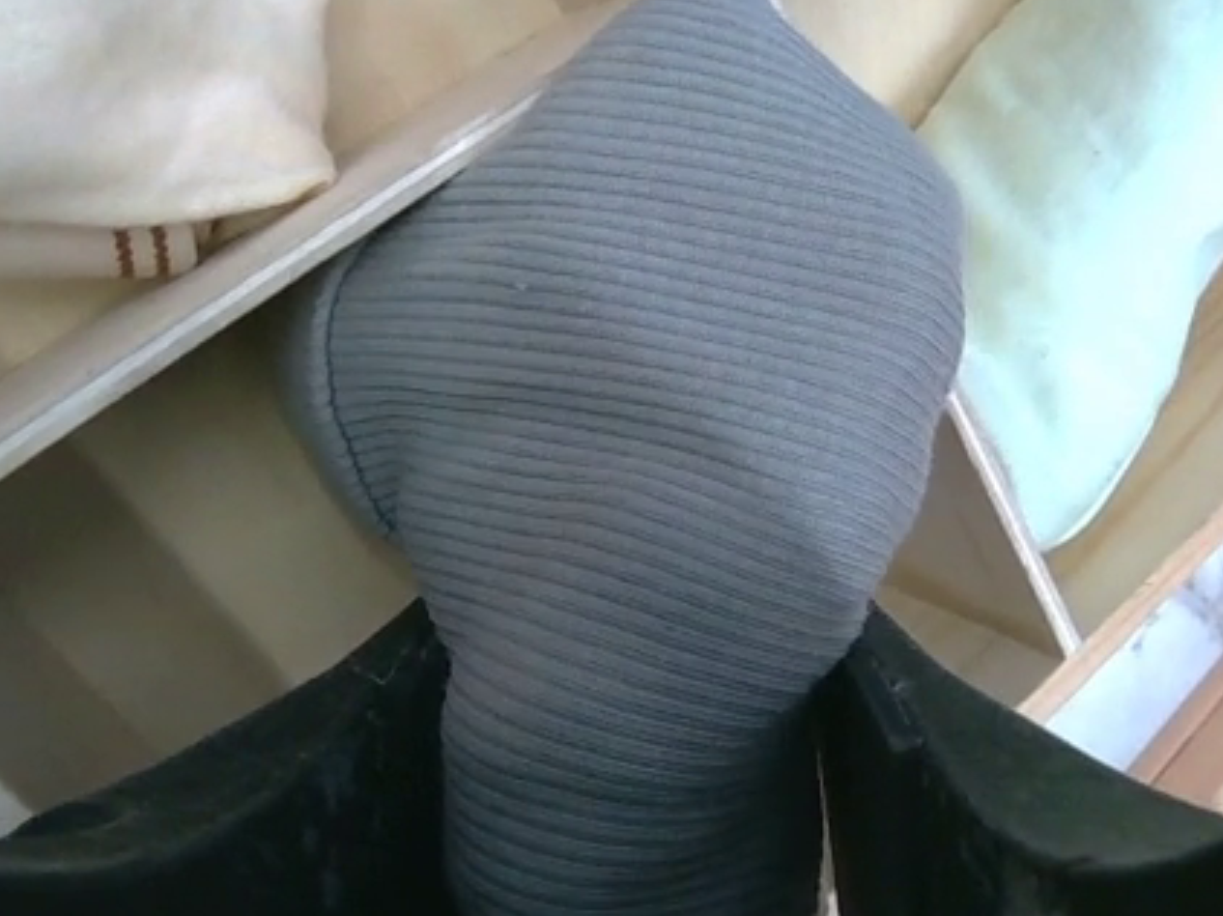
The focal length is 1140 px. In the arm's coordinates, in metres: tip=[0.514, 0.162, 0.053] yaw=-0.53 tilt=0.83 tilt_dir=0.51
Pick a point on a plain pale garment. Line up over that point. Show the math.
Plain pale garment: pixel (1117, 134)
Where the gripper would land: (654, 603)
Offset right in the image: about 0.073 m
Offset up in the image: about 0.060 m
Image right, in the arm's axes = (cos(yaw), sin(yaw)) = (cos(-0.53), sin(-0.53)) = (0.863, -0.506)
Image up, in the arm's axes = (-sin(yaw), cos(yaw)) = (0.506, 0.863)
Move = offset right * image right + offset up * image up = 0.073 * (0.863, -0.506) + 0.060 * (0.506, 0.863) = (0.093, 0.015) m
Goal = tip + move = (0.514, 0.162) + (0.093, 0.015) = (0.607, 0.177) m
Length of the move = sqrt(0.093^2 + 0.015^2) = 0.094 m
Lined up before moving (within 0.02 m)? 0.094 >= 0.02, so no
